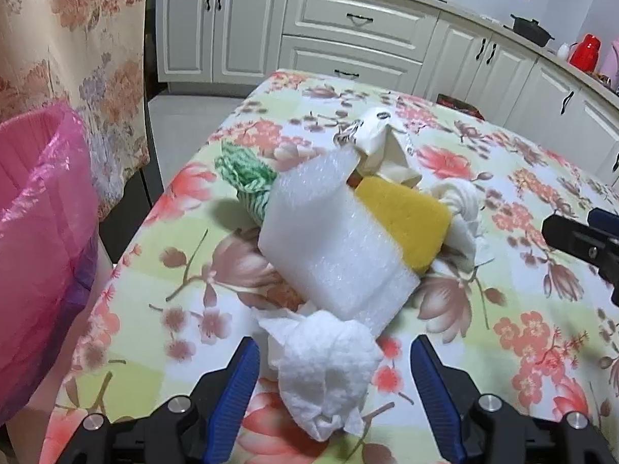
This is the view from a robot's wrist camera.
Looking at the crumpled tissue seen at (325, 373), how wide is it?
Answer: approximately 4.6 centimeters
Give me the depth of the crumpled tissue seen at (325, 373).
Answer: approximately 12.3 centimeters
